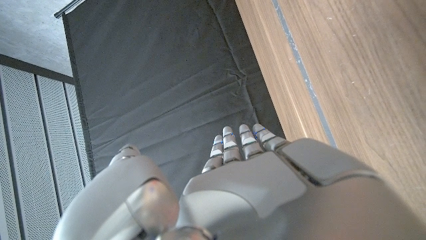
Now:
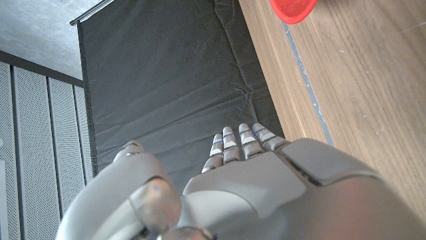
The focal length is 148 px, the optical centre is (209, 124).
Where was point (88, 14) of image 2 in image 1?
[74, 5]
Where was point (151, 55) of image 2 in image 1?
[142, 44]
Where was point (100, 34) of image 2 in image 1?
[87, 25]
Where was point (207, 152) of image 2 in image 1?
[203, 141]
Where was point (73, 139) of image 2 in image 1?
[67, 136]
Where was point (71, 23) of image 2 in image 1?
[56, 16]
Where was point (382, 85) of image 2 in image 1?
[368, 46]
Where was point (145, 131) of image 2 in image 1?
[140, 123]
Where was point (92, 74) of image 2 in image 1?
[82, 68]
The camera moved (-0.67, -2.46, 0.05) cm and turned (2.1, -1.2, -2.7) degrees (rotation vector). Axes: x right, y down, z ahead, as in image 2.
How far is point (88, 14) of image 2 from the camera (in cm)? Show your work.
Same point in image 1: (74, 5)
Lens distortion: small, but non-square pixels can throw off triangulation
Depth ≈ 87.6 cm
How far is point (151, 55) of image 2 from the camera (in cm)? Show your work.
Same point in image 1: (142, 44)
Lens distortion: small, but non-square pixels can throw off triangulation
Depth ≈ 72.1 cm
